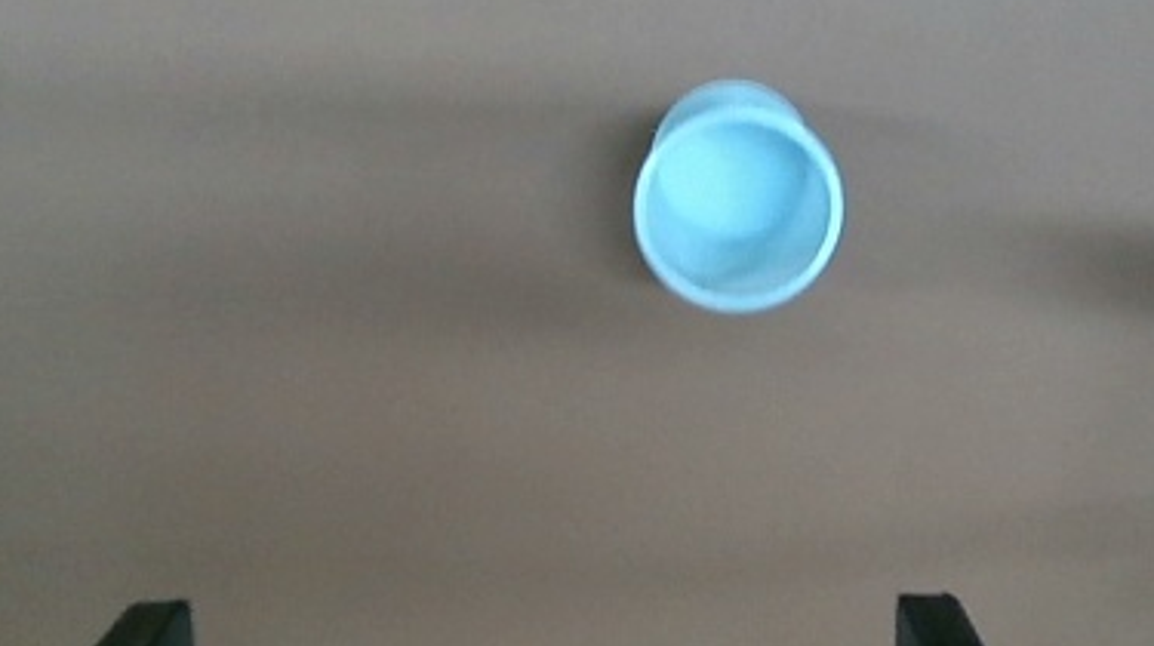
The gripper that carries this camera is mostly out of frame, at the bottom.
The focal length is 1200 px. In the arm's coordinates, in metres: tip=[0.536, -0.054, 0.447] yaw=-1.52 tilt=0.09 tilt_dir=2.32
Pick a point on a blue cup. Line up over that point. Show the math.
Blue cup: pixel (737, 201)
Where the gripper would land: (649, 177)
Offset right in the image ≈ 0.040 m
Offset up in the image ≈ -0.024 m
Image right, in the arm's axes = (cos(yaw), sin(yaw)) = (cos(-1.52), sin(-1.52)) = (0.051, -0.999)
Image up, in the arm's axes = (-sin(yaw), cos(yaw)) = (0.999, 0.051)
Move = offset right × image right + offset up × image up = 0.040 × (0.051, -0.999) + (-0.024) × (0.999, 0.051) = (-0.022, -0.041) m
Target = tip + move = (0.536, -0.054) + (-0.022, -0.041) = (0.514, -0.095) m
Distance to move = √((-0.022)² + (-0.041)²) = 0.047 m
Lined up before moving (within 0.02 m)? 0.047 ≥ 0.02, so no
